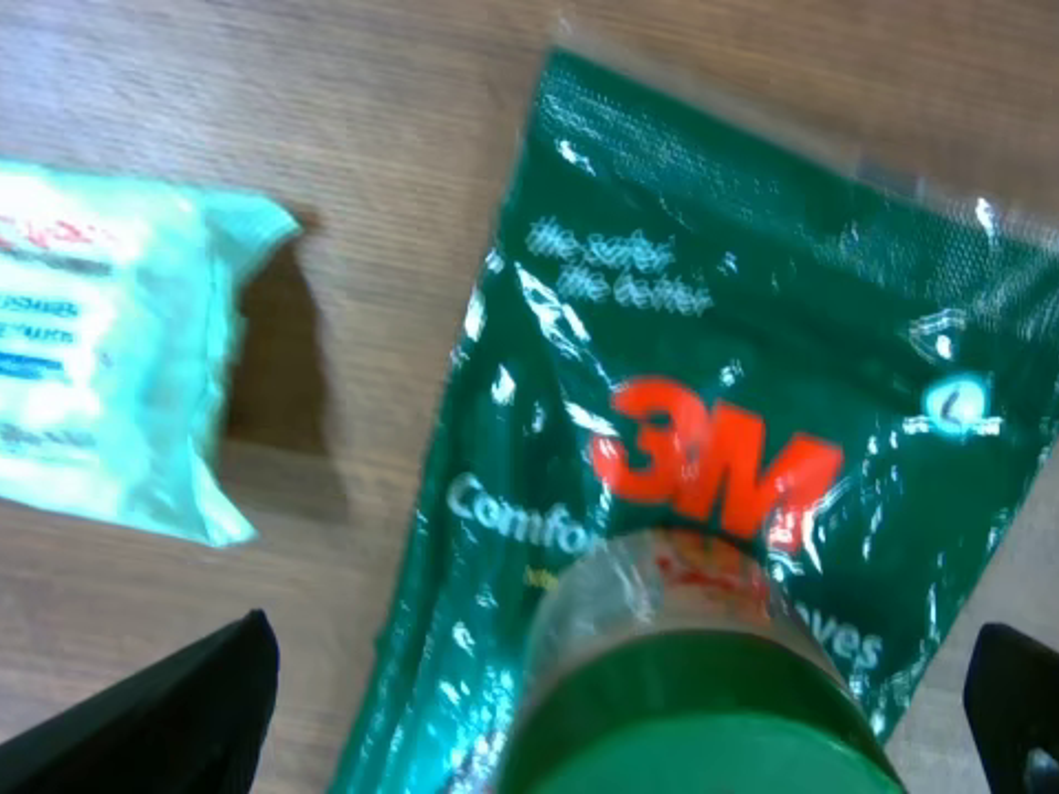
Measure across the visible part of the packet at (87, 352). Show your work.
Physical size ≈ 7.3 cm
Opposite edges: (66, 511), (111, 177)
Size in the image = √((111 − 66)² + (511 − 177)²) = 337 px
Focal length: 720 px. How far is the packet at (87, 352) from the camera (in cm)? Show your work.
Depth = focal length × physical size / size in the image = 720 × 7.3 / 337 = 15.6 cm
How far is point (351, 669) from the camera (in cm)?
18.9
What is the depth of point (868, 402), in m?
0.169
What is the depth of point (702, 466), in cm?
17.0
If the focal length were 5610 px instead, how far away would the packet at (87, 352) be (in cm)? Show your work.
Depth = focal length × physical size / size in the image = 5610 × 7.3 / 337 = 121.5 cm
